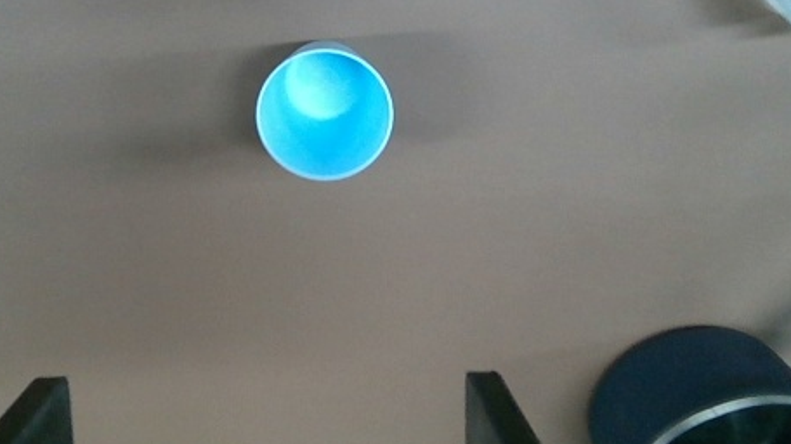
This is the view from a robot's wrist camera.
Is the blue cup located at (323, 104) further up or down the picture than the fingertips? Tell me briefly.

In the picture, the blue cup located at (323, 104) appears further up.

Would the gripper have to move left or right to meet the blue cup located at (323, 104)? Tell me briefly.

Right for the blue cup located at (323, 104).

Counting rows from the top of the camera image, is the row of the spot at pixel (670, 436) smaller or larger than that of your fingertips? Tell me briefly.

The row number is larger for the spot at pixel (670, 436).

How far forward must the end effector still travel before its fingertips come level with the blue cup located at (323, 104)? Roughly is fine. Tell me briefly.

Estimated 298 millimeters.

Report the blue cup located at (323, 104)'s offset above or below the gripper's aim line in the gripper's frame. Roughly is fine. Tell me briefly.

Shift 48 millimeters up to line up.

